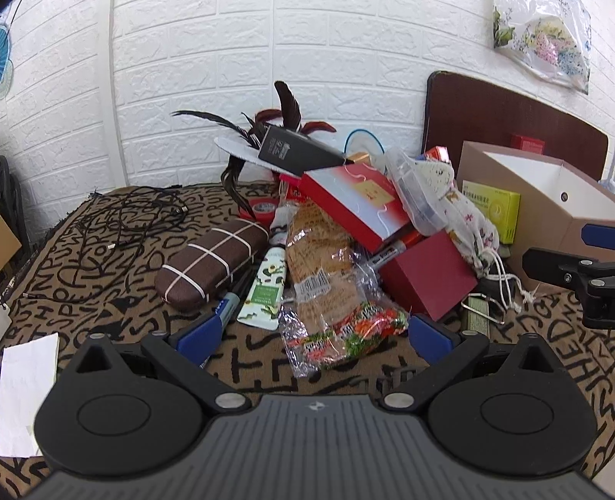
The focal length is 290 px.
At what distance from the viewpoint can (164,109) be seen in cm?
39.6

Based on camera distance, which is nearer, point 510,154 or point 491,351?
point 491,351

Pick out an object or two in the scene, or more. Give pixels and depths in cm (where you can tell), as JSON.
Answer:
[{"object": "green tube", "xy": [265, 289]}, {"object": "dark red box", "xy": [431, 277]}, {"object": "deer-print drawstring pouch", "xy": [469, 215]}, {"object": "black box", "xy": [295, 150], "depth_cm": 29.1}, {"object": "yellow-green carton", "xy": [492, 210], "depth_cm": 30.3}, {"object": "brown checked glasses case", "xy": [211, 265]}]

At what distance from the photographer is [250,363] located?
199 mm

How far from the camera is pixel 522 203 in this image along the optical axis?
0.887 ft

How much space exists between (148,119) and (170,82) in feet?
0.25

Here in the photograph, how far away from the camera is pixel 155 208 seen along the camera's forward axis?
38.5 centimetres

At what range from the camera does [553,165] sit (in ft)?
1.33

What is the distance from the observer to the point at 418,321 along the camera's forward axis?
123mm

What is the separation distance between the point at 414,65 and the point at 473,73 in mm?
159

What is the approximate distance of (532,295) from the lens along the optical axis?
0.867ft

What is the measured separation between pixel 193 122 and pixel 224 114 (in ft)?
0.19

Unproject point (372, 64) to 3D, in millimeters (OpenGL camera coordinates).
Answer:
(97, 350, -436)

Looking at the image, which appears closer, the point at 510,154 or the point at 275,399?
the point at 275,399

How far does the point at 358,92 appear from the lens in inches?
18.29

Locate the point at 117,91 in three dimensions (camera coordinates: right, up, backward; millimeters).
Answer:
(-350, 286, -346)

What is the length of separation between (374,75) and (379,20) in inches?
4.49

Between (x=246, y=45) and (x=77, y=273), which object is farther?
(x=246, y=45)
